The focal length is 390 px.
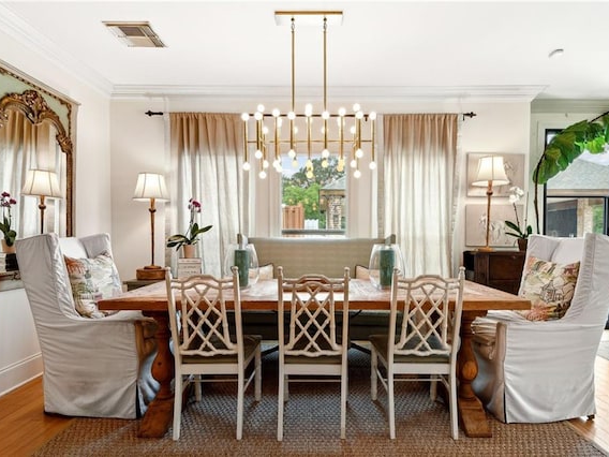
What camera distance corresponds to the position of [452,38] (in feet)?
10.2

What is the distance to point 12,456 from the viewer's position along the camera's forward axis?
6.82 ft

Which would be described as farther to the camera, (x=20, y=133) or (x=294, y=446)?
(x=20, y=133)

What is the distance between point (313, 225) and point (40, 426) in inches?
118

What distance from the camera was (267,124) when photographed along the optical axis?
173 inches

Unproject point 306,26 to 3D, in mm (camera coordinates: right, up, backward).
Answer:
(13, 1522, -2966)

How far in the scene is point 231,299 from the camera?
220cm

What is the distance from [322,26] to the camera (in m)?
2.95

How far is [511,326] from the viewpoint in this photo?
2.29 m

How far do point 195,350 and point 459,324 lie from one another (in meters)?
1.46

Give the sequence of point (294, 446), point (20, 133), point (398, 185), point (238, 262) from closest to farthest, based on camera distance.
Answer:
point (294, 446) → point (238, 262) → point (20, 133) → point (398, 185)

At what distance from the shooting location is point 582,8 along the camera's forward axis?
266cm

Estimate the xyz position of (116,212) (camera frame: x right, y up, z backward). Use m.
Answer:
(-2.08, 0.17, -4.42)

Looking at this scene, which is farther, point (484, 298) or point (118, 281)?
point (118, 281)

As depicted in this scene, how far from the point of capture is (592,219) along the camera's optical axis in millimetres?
4567

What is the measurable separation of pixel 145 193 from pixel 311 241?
1715mm

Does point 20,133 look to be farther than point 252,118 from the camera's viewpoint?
No

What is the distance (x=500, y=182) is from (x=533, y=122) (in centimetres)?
125

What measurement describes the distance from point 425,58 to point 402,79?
0.52 m

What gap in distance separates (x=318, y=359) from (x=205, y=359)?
0.63 m

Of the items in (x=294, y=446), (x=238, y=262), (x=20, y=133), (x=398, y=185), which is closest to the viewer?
(x=294, y=446)

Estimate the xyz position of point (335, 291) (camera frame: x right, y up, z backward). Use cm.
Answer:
(17, -35, -219)

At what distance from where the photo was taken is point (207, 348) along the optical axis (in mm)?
2364
